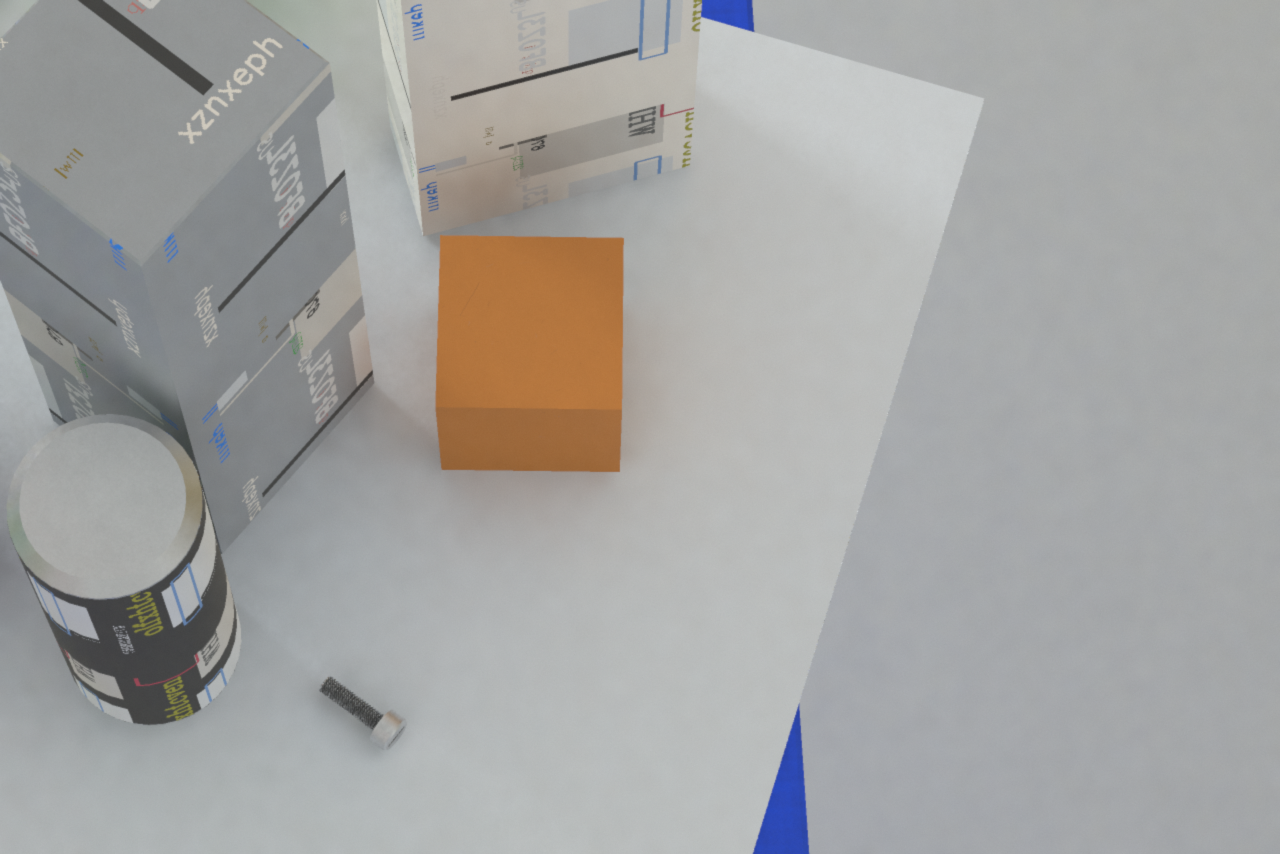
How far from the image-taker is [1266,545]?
75.77 inches

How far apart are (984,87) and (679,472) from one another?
91.1cm

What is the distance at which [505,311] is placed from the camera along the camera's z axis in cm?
110.1

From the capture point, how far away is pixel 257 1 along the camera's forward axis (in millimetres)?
1196

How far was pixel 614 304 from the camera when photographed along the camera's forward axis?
1102 mm

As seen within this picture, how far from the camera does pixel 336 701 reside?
43.64 inches

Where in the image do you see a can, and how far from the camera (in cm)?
(126, 567), 98.8 cm

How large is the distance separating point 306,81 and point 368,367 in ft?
0.696

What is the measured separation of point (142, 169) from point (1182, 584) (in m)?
1.082

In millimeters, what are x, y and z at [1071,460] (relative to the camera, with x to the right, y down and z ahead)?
(227, 18, 1939)

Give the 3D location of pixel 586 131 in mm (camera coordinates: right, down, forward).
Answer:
(-16, -91, 1130)

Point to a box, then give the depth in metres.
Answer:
[182,233], 0.926 metres

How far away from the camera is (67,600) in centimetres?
99.7

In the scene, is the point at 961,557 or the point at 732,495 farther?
the point at 961,557

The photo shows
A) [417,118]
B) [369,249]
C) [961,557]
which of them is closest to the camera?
[417,118]

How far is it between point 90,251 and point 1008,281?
1089mm

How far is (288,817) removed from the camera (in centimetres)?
110.2

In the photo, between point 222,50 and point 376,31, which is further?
point 376,31

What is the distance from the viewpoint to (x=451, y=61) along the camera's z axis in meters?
1.058
